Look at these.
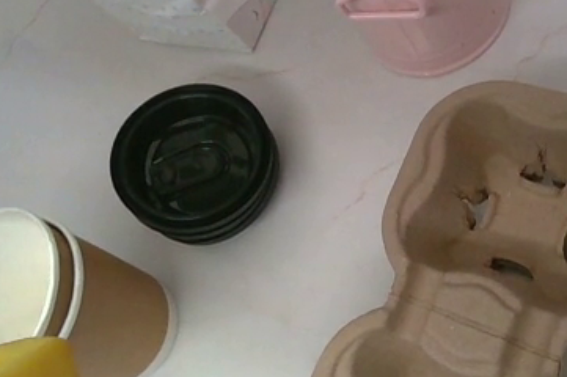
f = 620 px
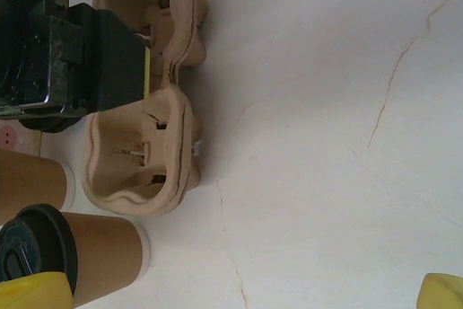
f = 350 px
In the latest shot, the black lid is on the left.
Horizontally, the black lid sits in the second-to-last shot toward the left.
